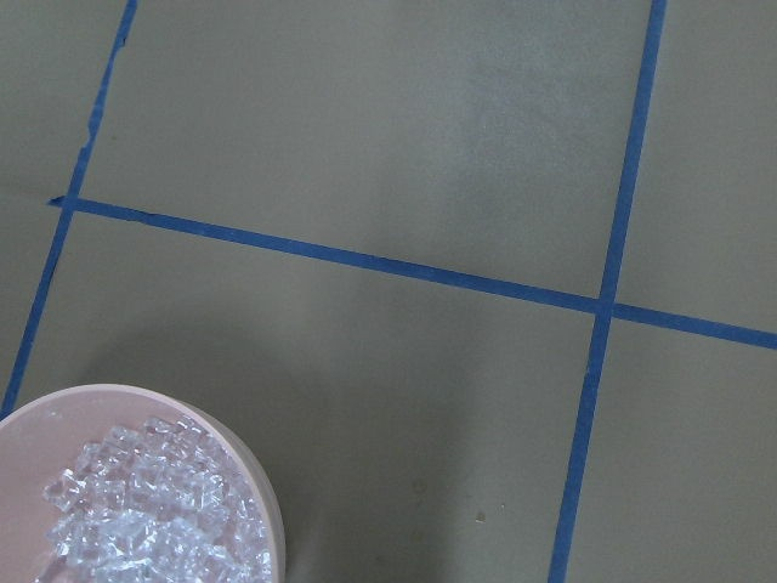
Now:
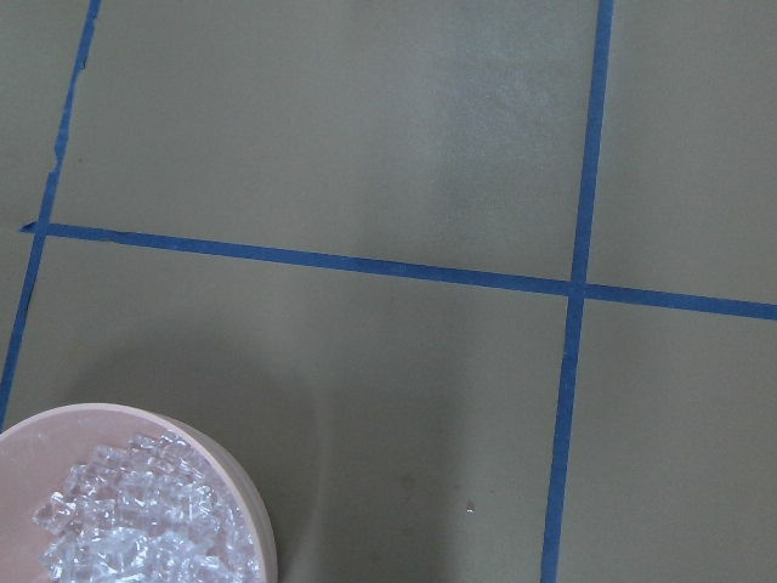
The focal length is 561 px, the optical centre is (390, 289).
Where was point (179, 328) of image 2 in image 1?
[200, 314]
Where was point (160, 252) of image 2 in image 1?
[187, 236]
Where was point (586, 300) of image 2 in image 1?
[614, 319]
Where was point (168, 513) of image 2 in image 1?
[179, 499]
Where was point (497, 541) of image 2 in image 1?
[505, 554]
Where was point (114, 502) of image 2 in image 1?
[125, 484]
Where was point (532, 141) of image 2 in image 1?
[570, 155]
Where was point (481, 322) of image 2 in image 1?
[505, 333]
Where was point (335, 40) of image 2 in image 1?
[379, 37]
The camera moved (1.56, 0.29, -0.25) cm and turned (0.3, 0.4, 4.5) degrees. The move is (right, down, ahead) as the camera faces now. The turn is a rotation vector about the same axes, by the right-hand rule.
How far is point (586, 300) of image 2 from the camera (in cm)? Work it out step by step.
In image 1: (614, 319)
Lens distortion: small
Without the rotation = (614, 319) rotated by (-0.3, -0.4, -4.5) degrees = (611, 304)
Shift in x = 611 - 586 = 25 px
Pixels from centre = 611 - 390 = 221 px
Depth = (focal length × move right - pixels from centre × move ahead) / shift = (561 × 1.56 - 221 × (-0.25)) / 25 = (875.16 - (-55.25)) / 25 = 930.41 / 25 = 37.2 cm
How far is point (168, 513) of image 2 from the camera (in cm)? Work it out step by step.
In image 1: (179, 499)
Lens distortion: small
Without the rotation = (179, 499) rotated by (-0.3, -0.4, -4.5) degrees = (191, 519)
Shift in x = 191 - 168 = 23 px
Pixels from centre = 191 - 390 = -199 px
Depth = (focal length × move right - pixels from centre × move ahead) / shift = (561 × 1.56 - (-199) × (-0.25)) / 23 = (875.16 - 49.75) / 23 = 825.41 / 23 = 35.9 cm
